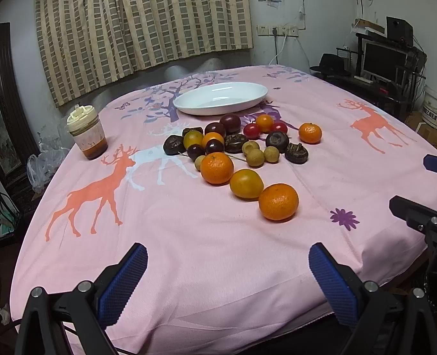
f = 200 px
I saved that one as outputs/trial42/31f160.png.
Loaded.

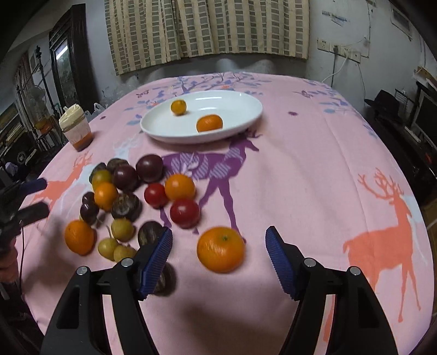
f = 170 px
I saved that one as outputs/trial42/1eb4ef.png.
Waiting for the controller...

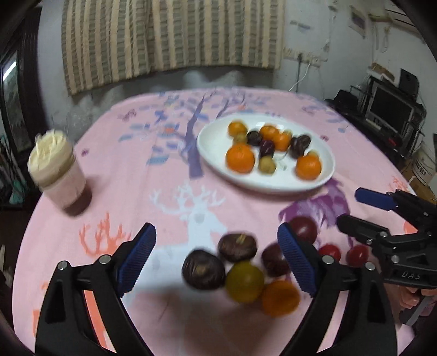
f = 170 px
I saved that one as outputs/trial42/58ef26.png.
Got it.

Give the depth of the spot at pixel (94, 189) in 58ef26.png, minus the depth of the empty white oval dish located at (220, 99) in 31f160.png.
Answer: -31.5 cm
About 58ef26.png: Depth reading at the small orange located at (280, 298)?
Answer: roughly 10.9 cm
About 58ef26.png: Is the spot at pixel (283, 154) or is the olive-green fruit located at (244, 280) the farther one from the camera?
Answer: the spot at pixel (283, 154)
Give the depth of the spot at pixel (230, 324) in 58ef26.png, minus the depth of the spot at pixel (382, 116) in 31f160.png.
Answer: -25.1 cm
